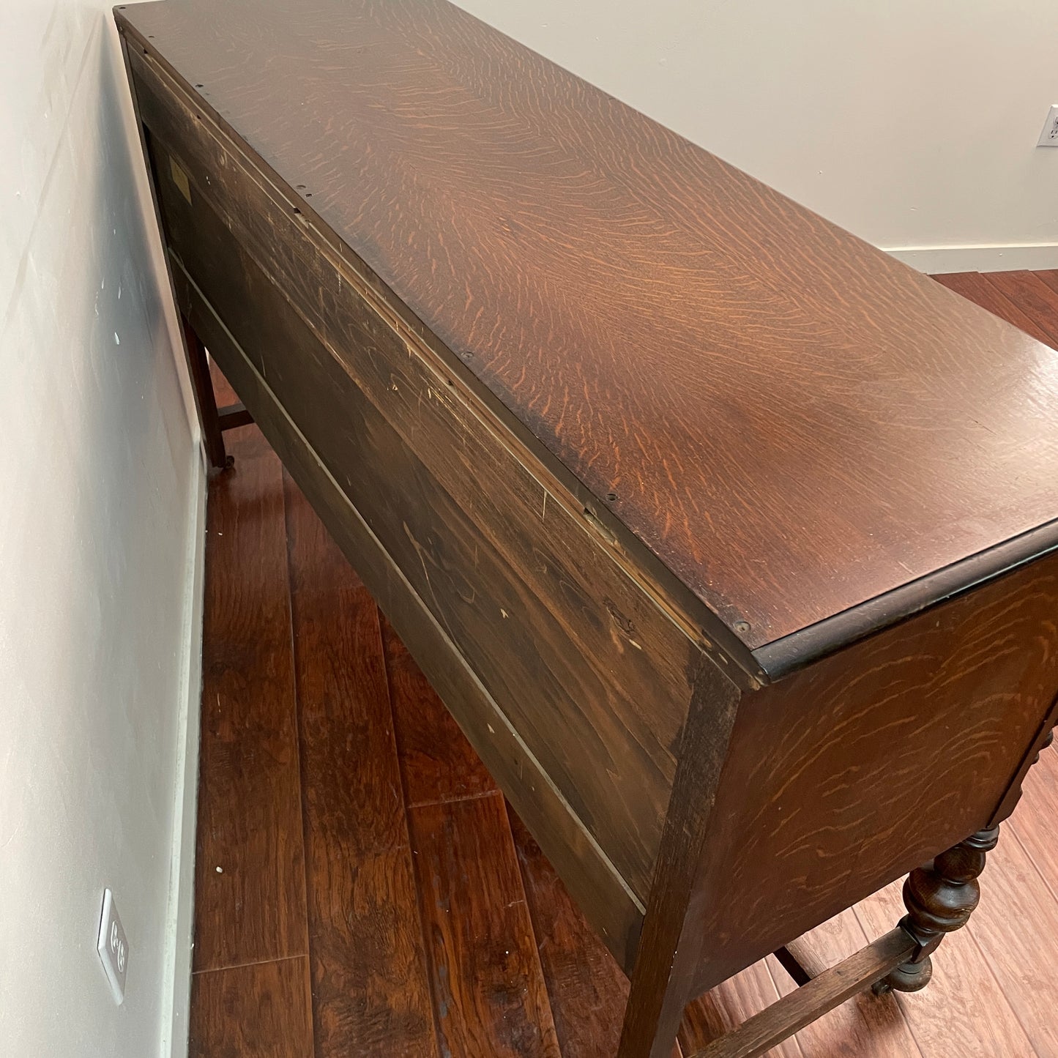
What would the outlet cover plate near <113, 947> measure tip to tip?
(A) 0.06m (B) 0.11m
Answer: (B) 0.11m
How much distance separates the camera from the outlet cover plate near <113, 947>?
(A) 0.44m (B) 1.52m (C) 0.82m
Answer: (B) 1.52m
